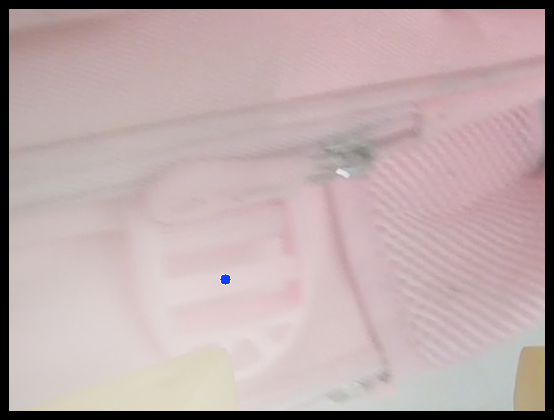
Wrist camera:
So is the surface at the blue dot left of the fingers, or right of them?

To center on the surface at the blue dot, the arm must translate left.

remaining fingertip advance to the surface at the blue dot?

The approach-axis offset between the TCP and the surface at the blue dot is 17 mm.

